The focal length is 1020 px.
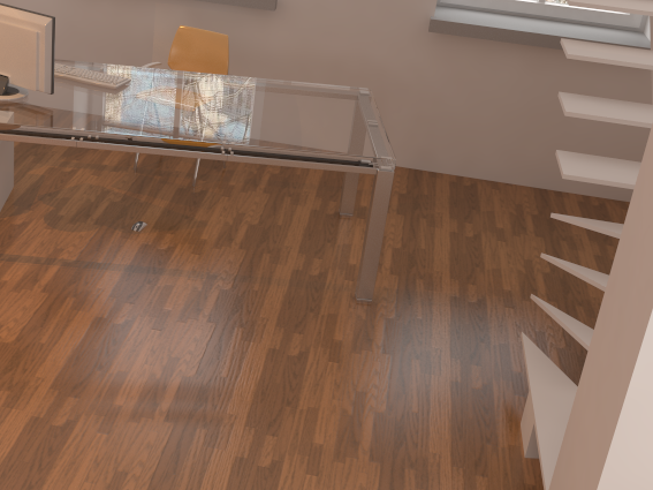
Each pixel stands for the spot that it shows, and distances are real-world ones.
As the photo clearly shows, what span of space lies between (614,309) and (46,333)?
2.43m

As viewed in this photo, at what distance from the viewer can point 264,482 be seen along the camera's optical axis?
3690 millimetres

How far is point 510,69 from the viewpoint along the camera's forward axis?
645 centimetres

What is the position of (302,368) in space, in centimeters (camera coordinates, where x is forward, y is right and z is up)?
(441, -11, -53)

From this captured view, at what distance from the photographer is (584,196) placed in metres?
6.72

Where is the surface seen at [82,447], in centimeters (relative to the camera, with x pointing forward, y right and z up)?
(371, -90, -75)

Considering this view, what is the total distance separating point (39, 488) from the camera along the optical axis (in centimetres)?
348

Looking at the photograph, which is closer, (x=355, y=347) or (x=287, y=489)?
(x=287, y=489)

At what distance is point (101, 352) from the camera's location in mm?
4301

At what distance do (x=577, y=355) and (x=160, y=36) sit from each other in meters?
3.38

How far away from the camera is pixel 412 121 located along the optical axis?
6.65m

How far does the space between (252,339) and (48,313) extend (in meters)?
0.93

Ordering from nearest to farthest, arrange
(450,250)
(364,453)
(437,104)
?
(364,453) → (450,250) → (437,104)

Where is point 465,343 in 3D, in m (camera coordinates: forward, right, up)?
(4.81, 0.64, -0.45)

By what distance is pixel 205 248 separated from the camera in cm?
533

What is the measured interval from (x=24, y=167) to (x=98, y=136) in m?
1.60

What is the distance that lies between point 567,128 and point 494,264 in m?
1.40

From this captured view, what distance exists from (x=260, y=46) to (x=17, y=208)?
78.0 inches

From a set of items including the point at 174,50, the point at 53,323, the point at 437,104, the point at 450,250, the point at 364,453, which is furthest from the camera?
the point at 437,104

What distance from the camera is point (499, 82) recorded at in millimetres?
6491

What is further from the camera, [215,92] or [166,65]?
[166,65]

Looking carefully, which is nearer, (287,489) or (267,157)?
(287,489)

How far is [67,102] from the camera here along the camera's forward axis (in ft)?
16.0
